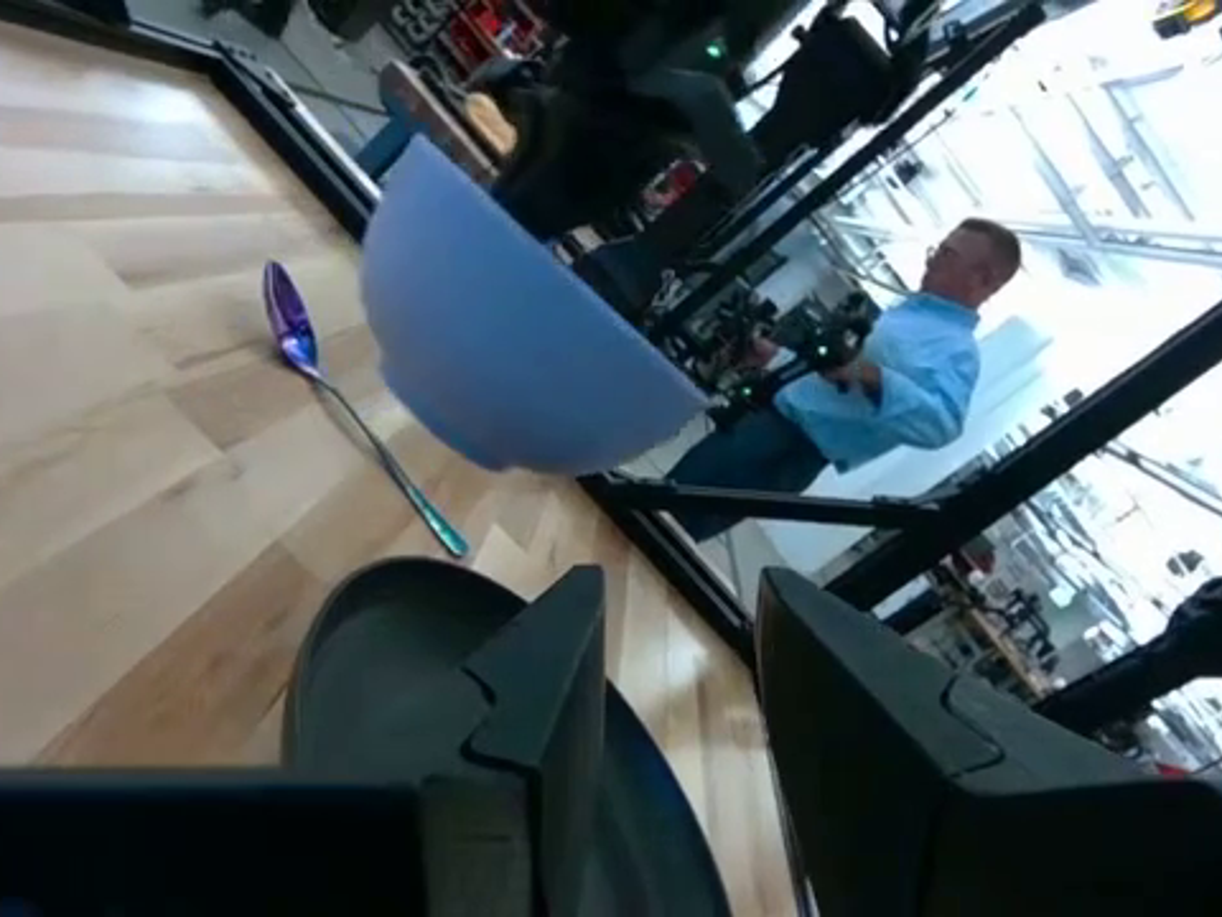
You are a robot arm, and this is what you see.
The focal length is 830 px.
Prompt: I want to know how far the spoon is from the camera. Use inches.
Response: Somewhere near 19.3 inches.

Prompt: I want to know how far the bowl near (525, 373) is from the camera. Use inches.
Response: Somewhere near 9.8 inches.

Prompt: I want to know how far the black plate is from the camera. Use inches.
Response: Somewhere near 15.2 inches.

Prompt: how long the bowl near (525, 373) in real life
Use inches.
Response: 4.4 inches.

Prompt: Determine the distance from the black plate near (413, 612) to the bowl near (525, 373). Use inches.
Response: That's roughly 7.1 inches.

